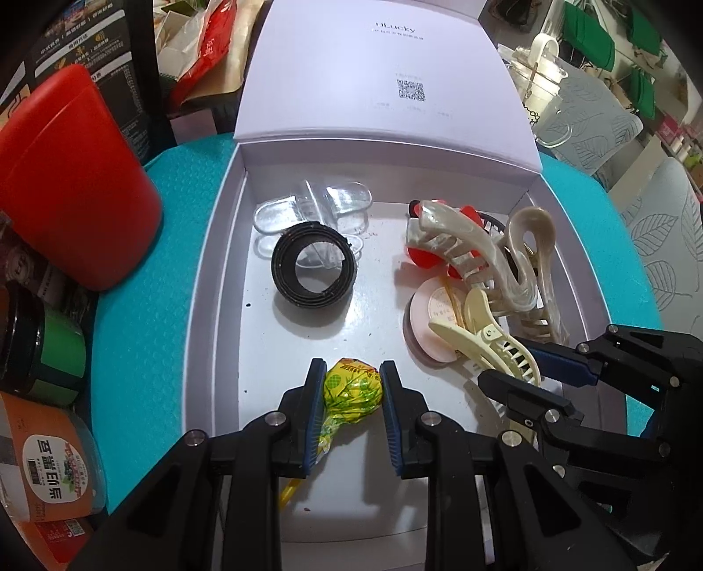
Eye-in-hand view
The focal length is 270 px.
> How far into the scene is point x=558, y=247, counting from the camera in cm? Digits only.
15.0
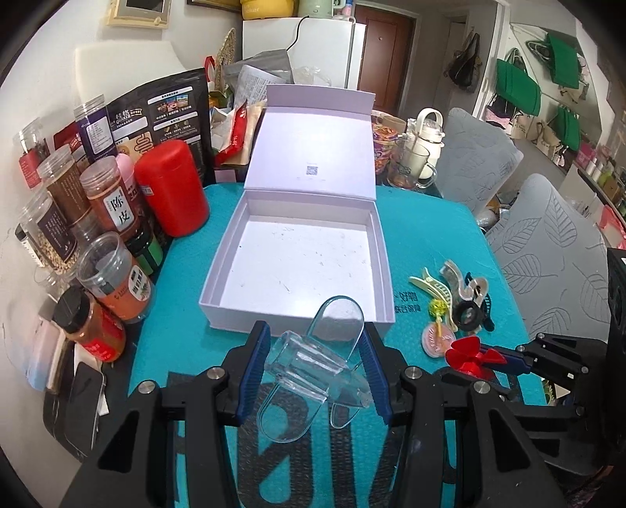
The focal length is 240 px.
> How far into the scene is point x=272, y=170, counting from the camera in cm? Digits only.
38.6
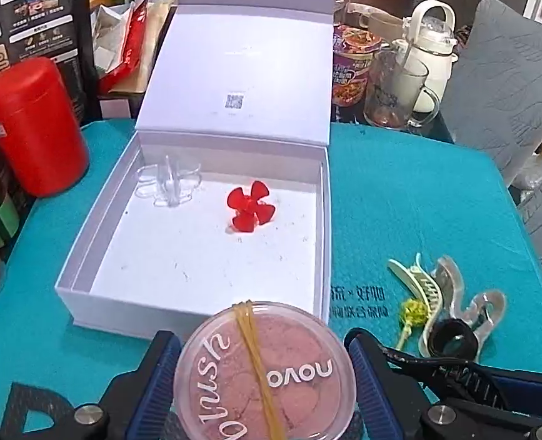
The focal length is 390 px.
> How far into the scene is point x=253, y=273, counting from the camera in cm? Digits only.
36.2
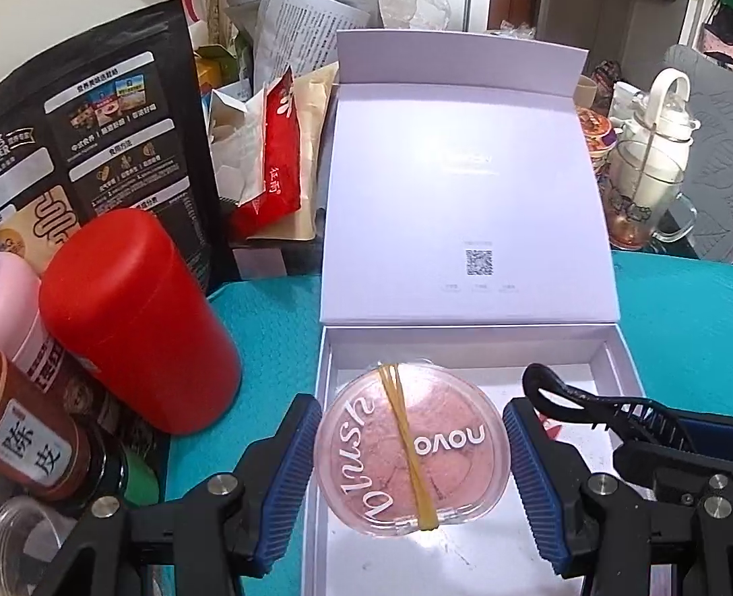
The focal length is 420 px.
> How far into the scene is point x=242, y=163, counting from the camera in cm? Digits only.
32.7
